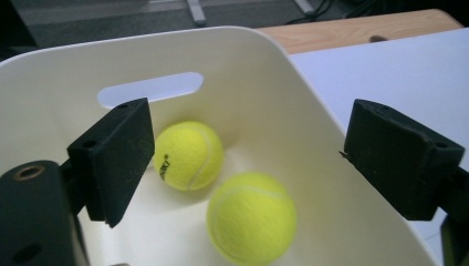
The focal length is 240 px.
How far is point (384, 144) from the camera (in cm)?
8.0
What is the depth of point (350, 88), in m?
0.366
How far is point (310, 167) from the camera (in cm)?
17.7
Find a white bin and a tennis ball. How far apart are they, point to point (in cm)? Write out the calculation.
White bin: pixel (254, 101), depth: about 21.7 cm
Tennis ball: pixel (188, 157), depth: about 20.8 cm
Gap in the image plane: about 7.7 cm
Depth gap = 21.7 - 20.8 = 0.9 cm
Straight-line distance = sqrt(gap in the image plane^2 + depth gap^2) = sqrt(7.7^2 + 0.9^2) = 7.8 cm
